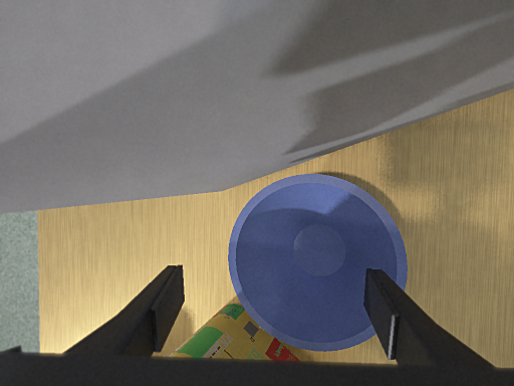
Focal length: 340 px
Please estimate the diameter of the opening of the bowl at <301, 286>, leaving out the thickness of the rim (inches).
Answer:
3
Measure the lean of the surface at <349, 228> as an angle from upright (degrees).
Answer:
41
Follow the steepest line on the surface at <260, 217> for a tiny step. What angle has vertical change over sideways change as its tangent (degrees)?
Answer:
55
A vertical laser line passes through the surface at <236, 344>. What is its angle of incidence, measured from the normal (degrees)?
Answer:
90
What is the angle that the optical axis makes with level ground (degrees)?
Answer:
72
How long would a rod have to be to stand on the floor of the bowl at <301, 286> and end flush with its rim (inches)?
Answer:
1
